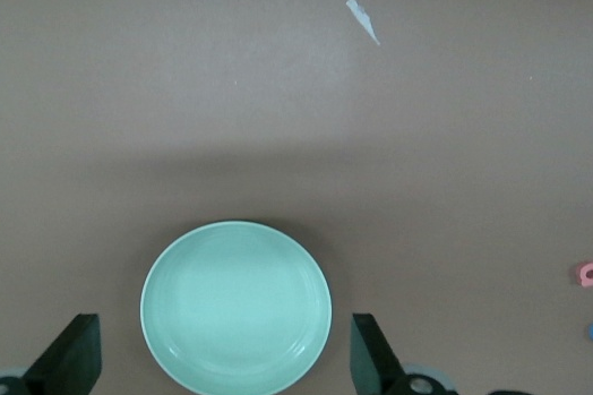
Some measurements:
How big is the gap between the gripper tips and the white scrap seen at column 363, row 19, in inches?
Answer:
The white scrap seen at column 363, row 19 is 14.2 inches away.
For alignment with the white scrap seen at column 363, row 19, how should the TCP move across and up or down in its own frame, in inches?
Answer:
Aligning the claw with the white scrap seen at column 363, row 19 in the end effector's frame takes 4.7 inches right and 7.0 inches up.
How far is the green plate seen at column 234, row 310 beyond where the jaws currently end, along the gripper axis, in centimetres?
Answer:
Looks like 29.8 centimetres.
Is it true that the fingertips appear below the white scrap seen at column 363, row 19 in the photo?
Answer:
Yes.
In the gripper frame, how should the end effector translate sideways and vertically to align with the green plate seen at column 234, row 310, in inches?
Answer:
It's 0.4 inches left and 5.0 inches down in the gripper's frame.
